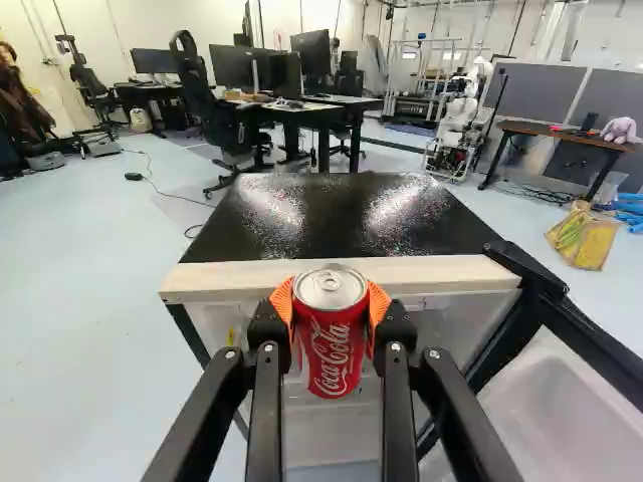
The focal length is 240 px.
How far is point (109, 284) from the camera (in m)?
1.331
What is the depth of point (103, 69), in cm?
397.1
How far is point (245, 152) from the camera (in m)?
2.068
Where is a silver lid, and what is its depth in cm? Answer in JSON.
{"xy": [334, 286], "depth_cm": 17.4}
